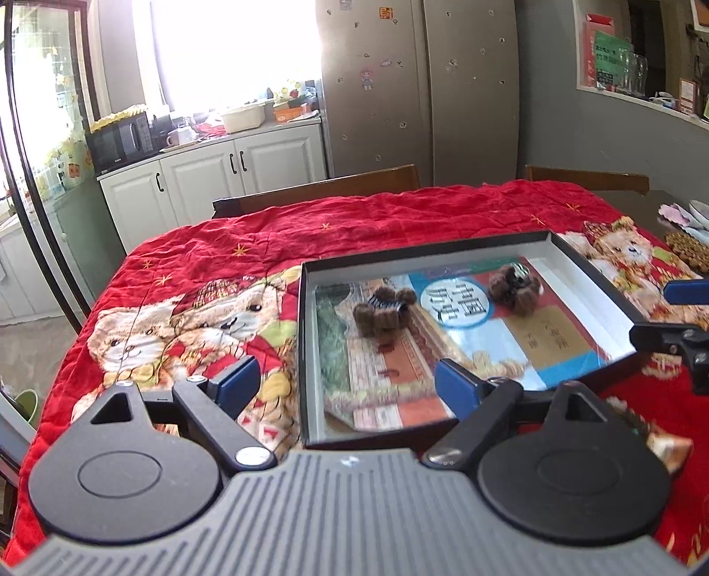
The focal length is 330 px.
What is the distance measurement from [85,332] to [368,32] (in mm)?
1327

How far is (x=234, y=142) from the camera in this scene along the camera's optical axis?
1.529 metres

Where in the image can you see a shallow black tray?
(305,355)

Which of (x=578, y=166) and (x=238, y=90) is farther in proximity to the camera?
(x=238, y=90)

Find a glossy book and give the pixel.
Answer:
(443, 355)

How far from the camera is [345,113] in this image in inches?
47.78

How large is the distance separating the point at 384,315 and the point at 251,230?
0.328 m

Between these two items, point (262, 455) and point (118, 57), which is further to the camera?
point (118, 57)

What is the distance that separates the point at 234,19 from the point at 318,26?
3.336ft

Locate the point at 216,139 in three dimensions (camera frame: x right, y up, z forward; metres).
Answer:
(-0.703, 0.744, 1.507)

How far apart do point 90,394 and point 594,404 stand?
403 millimetres

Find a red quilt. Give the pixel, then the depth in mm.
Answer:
(376, 221), 501 mm

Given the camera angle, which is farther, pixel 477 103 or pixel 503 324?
pixel 477 103

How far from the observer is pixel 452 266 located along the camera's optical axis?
37.2cm

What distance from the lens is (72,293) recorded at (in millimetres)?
1307

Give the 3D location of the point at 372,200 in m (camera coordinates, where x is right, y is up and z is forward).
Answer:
(0.036, 0.139, 0.552)

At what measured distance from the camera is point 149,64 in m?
1.466

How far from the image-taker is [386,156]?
133.7cm

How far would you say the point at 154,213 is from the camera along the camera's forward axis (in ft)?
5.420

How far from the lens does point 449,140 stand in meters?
1.318
